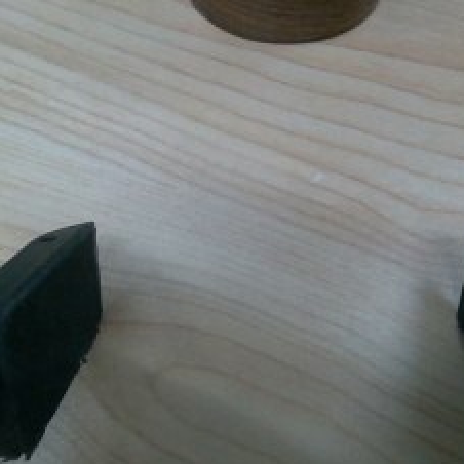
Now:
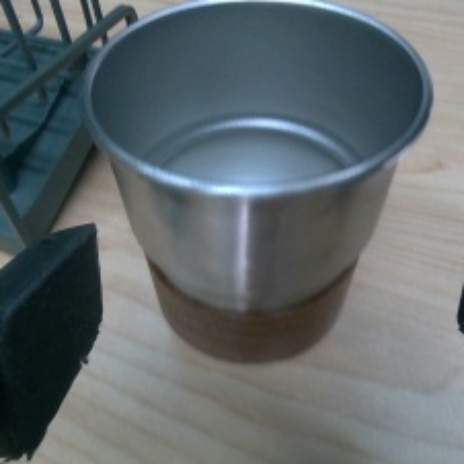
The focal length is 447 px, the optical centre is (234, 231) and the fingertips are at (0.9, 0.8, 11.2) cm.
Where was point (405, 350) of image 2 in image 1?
[441, 38]
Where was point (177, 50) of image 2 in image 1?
out of view
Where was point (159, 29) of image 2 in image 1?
out of view
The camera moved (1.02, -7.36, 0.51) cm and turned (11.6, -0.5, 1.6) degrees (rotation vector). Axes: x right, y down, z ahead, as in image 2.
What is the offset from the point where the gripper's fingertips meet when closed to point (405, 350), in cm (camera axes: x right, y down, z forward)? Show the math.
Match in image 1: (441, 38)
Lens distortion: small
Corrected for the turn = (441, 38) rotated by (-11.6, 0.5, -1.6) degrees = (428, 132)
Parallax in y = 132 - 350 = -218 px
Pixels from centre = 132 - 231 = -99 px
Depth = (focal length * move down - pixels from centre * move ahead) / parallax = (447 * (-7.36) - (-99) * 0.51) / (-218) = (-3289.92 - (-50.49)) / (-218) = -3239.43 / (-218) = 14.9 cm
Right of the camera = (x - centre x) * depth / focal length = (405 - 234) * 14.9 / 447 = 5.7 cm
Down from the camera = (y - centre y) * depth / focal length = (350 - 231) * 14.9 / 447 = 4.0 cm
Offset = (right, down, depth) - fingertips = (5.7, 4.0, 14.9) - (0.9, 0.8, 11.2) = (4.8, 3.2, 3.7) cm
Is that point where the fingertips would close? no
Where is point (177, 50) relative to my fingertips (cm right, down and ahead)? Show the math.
Match in image 1: out of view, so can't triangulate
Estimated depth ≈ 12.4 cm
Right of the camera = (x - centre x) * depth / focal length = (177 - 234) * 12.4 / 447 = -1.6 cm
Down from the camera = (y - centre y) * depth / focal length = (50 - 231) * 12.4 / 447 = -5.0 cm
Offset = (right, down, depth) - fingertips = (-1.6, -5.0, 12.4) - (0.9, 0.8, 11.2) = (-2.5, -5.8, 1.2) cm
Is that point where the fingertips would close? no
